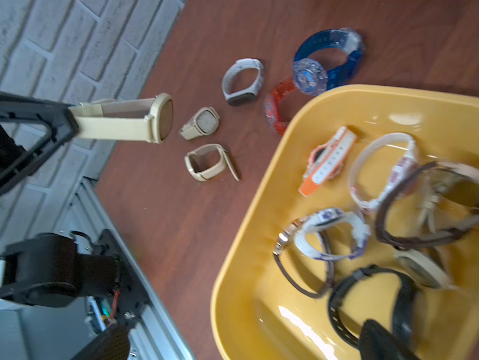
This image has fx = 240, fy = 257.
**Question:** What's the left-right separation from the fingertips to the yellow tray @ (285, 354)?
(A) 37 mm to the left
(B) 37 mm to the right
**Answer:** B

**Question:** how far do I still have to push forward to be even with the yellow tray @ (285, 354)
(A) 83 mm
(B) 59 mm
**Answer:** A

